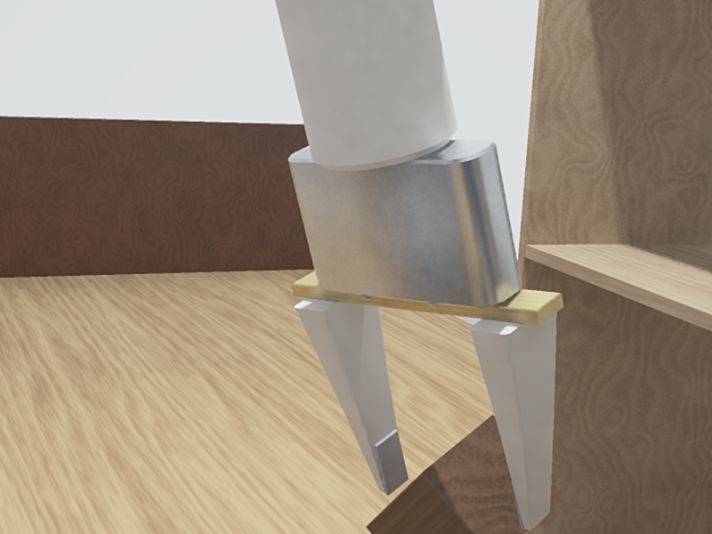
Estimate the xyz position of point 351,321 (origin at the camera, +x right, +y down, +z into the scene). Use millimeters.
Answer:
(-2, 22, 490)

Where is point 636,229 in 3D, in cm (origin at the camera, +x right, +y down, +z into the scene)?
(16.1, -2.2, 68.8)

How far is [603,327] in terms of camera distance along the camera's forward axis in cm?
69.4

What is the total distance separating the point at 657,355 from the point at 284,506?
328 millimetres

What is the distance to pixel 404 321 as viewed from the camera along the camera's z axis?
1536 mm

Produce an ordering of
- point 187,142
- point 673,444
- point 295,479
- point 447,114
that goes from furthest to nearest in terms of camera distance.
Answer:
1. point 187,142
2. point 295,479
3. point 673,444
4. point 447,114

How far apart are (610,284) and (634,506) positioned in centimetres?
20.2

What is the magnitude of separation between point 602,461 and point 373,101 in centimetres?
37.4

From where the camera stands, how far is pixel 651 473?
2.376ft

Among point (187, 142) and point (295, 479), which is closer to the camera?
point (295, 479)

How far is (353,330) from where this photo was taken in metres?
0.491

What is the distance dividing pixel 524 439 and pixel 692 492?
33.9 cm

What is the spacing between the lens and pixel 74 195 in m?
1.683

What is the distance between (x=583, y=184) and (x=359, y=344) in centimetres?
23.1

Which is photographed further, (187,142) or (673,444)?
(187,142)

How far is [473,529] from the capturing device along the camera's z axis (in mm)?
459

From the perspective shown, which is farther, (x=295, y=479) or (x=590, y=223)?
(x=295, y=479)

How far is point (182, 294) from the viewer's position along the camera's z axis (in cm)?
162.4

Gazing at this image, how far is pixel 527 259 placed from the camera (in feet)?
2.194

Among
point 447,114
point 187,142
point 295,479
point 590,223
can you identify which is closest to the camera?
point 447,114

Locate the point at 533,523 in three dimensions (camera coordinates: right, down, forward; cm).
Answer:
(6.9, 9.9, 46.3)

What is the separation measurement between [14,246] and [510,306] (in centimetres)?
134.7

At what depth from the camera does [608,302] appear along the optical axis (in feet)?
2.268
